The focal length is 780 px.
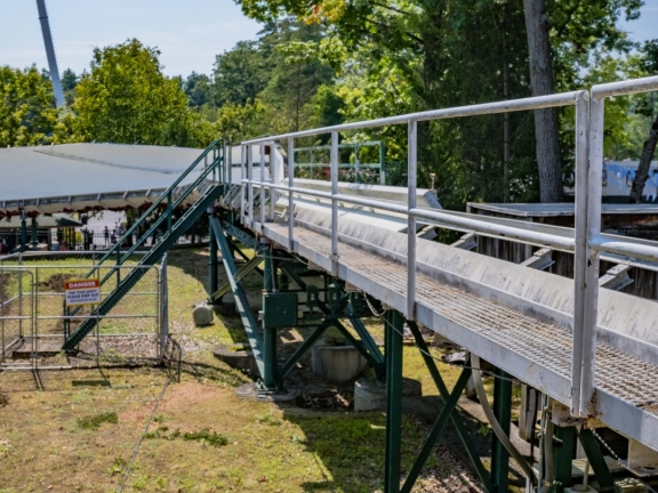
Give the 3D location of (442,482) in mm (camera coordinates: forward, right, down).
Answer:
(10188, 1430, 2976)

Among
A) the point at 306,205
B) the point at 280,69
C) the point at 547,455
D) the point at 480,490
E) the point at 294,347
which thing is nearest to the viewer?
the point at 547,455

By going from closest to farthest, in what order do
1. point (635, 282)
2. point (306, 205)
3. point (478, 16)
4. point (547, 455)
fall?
point (547, 455), point (635, 282), point (306, 205), point (478, 16)

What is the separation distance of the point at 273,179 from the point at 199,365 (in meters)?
4.45

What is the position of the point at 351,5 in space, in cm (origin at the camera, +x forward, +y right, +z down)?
(2257, 65, -707)

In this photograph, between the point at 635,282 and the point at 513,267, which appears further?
the point at 635,282

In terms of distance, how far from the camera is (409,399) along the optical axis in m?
13.3

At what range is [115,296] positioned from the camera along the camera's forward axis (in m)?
15.8

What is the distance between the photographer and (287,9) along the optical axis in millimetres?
25152

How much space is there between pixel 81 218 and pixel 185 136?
334 inches

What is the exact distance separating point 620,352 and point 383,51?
69.8 feet

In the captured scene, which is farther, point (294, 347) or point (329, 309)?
point (294, 347)

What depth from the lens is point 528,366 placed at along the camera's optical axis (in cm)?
385

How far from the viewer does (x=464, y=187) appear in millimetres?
21518

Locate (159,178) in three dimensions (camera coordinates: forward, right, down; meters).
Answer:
(31.58, -6.93, -2.78)

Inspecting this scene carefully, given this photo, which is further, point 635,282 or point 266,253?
point 266,253

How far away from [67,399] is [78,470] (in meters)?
3.14

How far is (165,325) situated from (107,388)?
5.85ft

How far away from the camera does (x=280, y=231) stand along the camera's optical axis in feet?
35.2

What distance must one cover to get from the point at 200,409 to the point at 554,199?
33.4 feet

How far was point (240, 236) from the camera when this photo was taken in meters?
16.0

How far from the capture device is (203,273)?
26.2 m

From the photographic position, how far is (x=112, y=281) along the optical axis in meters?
23.6
